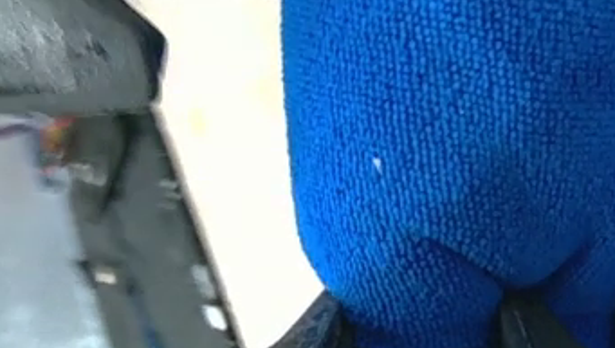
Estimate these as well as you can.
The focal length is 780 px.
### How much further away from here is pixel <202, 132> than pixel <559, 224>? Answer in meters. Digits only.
0.210

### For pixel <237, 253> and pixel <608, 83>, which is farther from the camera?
pixel <237, 253>

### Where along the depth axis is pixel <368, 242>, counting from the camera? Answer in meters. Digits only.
0.113

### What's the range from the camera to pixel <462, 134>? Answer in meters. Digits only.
0.104

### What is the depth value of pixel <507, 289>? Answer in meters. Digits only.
0.116

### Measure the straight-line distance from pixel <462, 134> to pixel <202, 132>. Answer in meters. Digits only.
0.224

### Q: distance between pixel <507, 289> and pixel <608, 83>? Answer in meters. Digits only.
0.035

